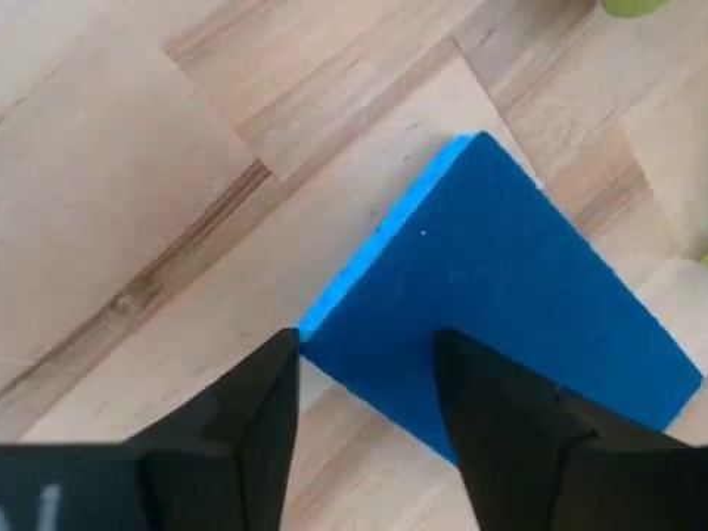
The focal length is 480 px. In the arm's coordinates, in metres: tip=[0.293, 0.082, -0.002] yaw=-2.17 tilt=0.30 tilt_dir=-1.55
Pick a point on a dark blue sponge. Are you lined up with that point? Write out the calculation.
Dark blue sponge: pixel (475, 263)
Going straight down, the gripper lands at: (370, 353)
Error right in the image ≈ 0.021 m
Error up in the image ≈ 0.021 m
Image right, in the arm's axes = (cos(yaw), sin(yaw)) = (cos(-2.17), sin(-2.17)) = (-0.564, -0.826)
Image up, in the arm's axes = (-sin(yaw), cos(yaw)) = (0.826, -0.564)
Move = error right × image right + error up × image up = 0.021 × (-0.564, -0.826) + 0.021 × (0.826, -0.564) = (0.006, -0.029) m
New position = tip + move = (0.293, 0.082) + (0.006, -0.029) = (0.299, 0.053) m
Distance to move = √(0.006² + (-0.029)²) = 0.030 m
Lined up (within 0.02 m)? 0.030 ≥ 0.02, so no
